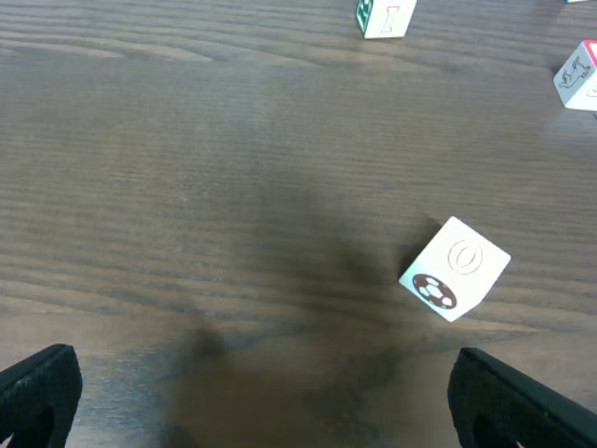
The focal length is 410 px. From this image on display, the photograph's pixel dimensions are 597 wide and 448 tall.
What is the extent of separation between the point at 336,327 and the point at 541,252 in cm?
11.9

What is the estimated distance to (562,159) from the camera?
0.258 m

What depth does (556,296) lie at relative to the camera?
0.210 metres

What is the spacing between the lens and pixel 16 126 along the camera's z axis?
22.8cm

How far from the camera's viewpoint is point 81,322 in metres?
0.176

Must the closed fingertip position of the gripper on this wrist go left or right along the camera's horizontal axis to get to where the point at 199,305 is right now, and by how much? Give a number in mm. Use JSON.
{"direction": "left", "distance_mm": 37}

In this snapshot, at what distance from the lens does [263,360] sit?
0.583 feet

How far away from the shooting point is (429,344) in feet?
0.624

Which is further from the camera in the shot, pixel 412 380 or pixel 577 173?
pixel 577 173

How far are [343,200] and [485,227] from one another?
0.253 ft

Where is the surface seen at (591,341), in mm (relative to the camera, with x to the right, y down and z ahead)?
(136, 55, 200)

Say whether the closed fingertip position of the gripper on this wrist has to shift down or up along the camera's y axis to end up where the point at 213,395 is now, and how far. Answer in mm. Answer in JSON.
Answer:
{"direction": "down", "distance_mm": 39}

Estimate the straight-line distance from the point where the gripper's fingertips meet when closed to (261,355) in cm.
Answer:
8.8

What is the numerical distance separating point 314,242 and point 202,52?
16.4 centimetres

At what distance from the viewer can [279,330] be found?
0.185m

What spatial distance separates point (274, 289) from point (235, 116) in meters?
0.116

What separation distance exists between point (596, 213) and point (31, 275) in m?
0.302

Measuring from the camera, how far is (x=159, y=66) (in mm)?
267

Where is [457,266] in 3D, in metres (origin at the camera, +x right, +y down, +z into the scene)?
(0.067, 0.018, 0.178)

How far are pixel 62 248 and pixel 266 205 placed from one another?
107 millimetres

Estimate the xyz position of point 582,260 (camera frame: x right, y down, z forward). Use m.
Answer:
(0.147, 0.019, 0.222)

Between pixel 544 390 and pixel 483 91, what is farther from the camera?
pixel 483 91

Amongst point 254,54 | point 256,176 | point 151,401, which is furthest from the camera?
point 254,54

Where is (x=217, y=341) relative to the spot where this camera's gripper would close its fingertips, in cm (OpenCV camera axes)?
(-2.7, 1.9, 8.5)

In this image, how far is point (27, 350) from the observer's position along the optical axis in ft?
0.551

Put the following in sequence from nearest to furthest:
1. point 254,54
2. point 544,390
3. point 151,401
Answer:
point 544,390 < point 151,401 < point 254,54

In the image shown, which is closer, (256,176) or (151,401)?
(151,401)
